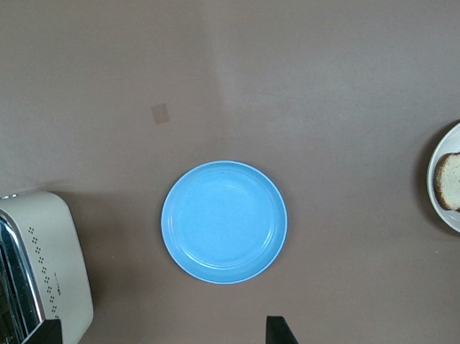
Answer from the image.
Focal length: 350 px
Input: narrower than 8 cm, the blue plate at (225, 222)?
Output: No.
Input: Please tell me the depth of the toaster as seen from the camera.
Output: 47.5 cm.
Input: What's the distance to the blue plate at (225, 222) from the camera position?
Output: 55.9 cm.
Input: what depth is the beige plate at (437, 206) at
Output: 53.8 cm.
